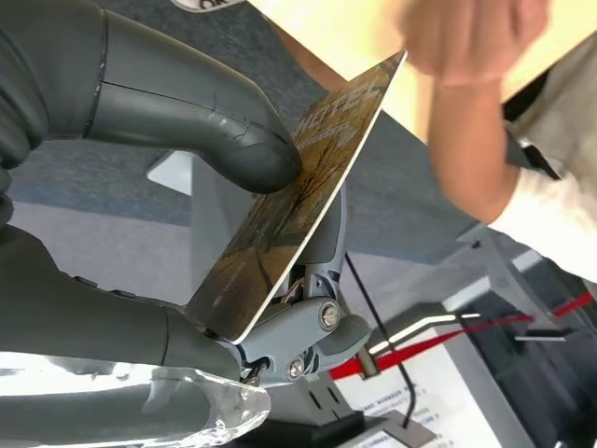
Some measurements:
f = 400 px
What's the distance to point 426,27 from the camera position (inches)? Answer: I'd say 12.6 in.
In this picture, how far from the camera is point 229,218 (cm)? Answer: Roughly 122.2 cm from the viewpoint.
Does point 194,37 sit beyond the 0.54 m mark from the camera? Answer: yes
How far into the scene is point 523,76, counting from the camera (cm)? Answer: I'd estimate 48.9 cm.
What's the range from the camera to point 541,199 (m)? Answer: Roughly 0.515 m.
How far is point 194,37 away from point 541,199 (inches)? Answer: Approximately 35.9 in.
